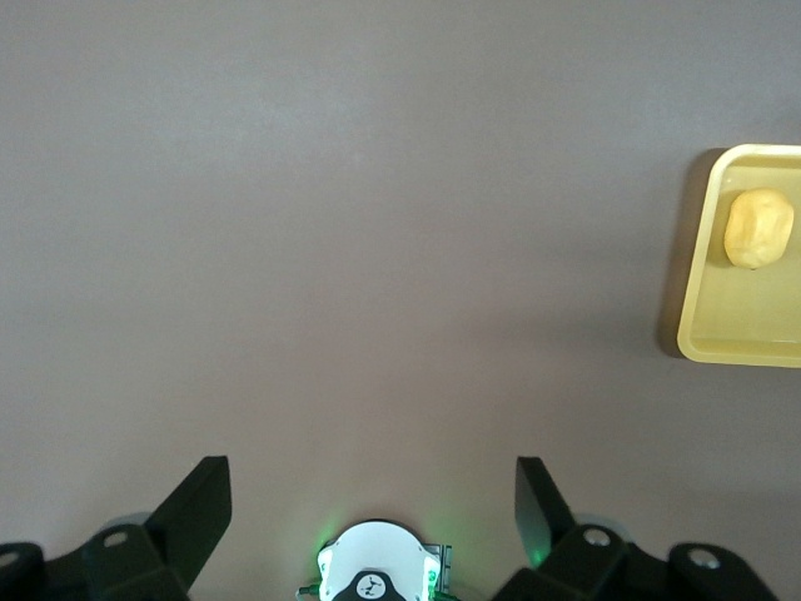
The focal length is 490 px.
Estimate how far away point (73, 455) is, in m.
0.737
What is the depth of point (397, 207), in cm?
60.6
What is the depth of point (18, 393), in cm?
71.5
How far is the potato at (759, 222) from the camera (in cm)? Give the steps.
Physical size: about 9.1 cm
Edge pixels: (748, 269), (768, 190)
Size in the image = sqrt((768 - 748)^2 + (269 - 190)^2) = 81 px
Distance = focal length * physical size / size in the image = 490 * 9.1 / 81 = 55.0 cm
